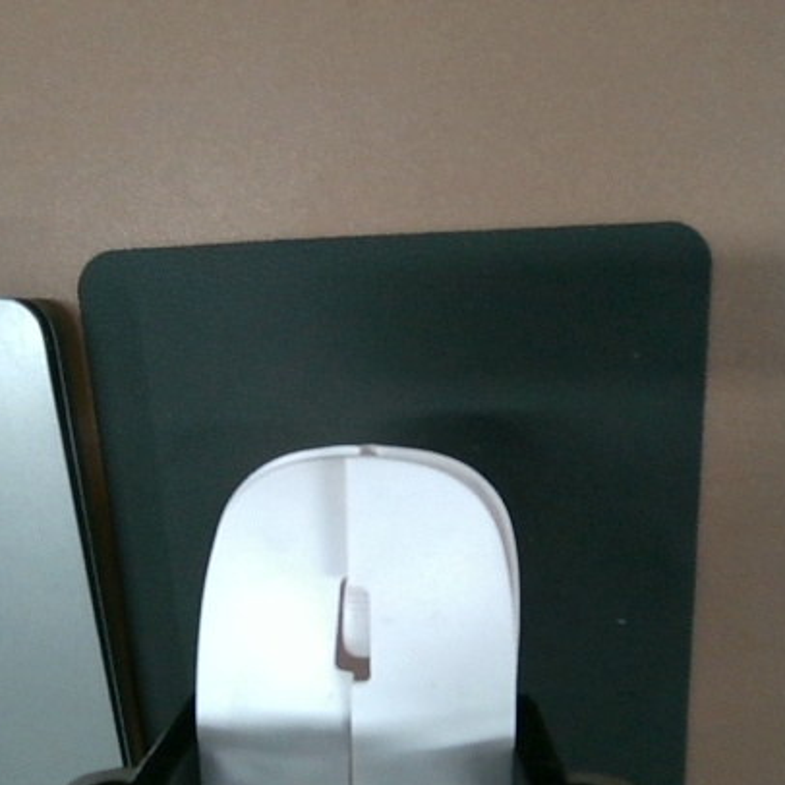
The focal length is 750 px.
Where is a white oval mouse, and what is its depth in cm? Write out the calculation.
Pixel: (356, 652)
Edges: (198, 686), (515, 686)
Apparent size = 515 - 198 = 317 px
Real size ≈ 5.6 cm
Depth = focal length · real size / apparent size = 750 · 5.6 / 317 = 13.2 cm
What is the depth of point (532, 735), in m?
0.140
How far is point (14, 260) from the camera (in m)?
0.196
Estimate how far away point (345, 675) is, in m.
0.131
